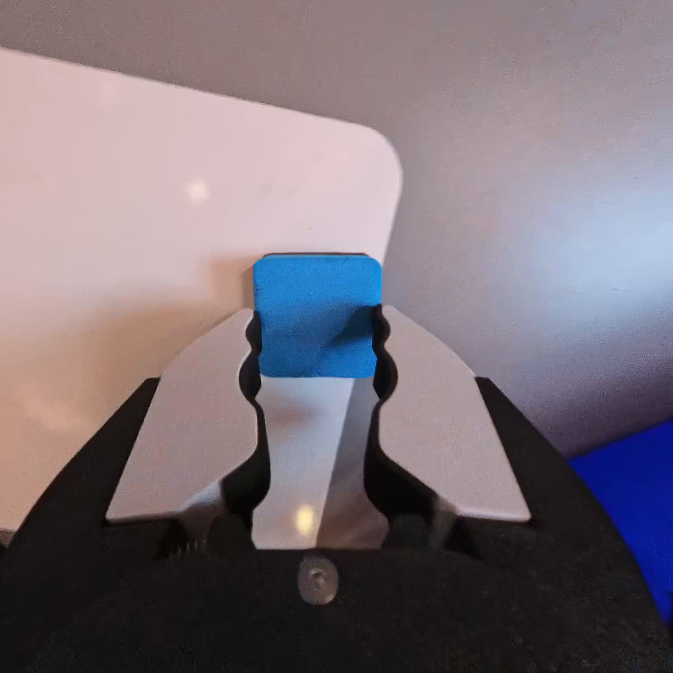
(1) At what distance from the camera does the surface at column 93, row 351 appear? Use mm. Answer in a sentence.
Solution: From the viewpoint of this photo, the surface at column 93, row 351 is 163 mm away.
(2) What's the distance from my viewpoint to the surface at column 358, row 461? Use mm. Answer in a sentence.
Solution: The surface at column 358, row 461 appears at a camera distance of 185 mm.
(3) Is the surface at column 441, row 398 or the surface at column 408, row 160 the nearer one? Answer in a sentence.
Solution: Of the surface at column 441, row 398 and the surface at column 408, row 160, the lower depth value goes to the surface at column 441, row 398.
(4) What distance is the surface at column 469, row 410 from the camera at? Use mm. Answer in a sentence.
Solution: The range from the camera to the surface at column 469, row 410 is 84 mm.
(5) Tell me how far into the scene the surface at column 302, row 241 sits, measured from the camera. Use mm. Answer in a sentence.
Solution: The camera is separated from the surface at column 302, row 241 by 153 mm.
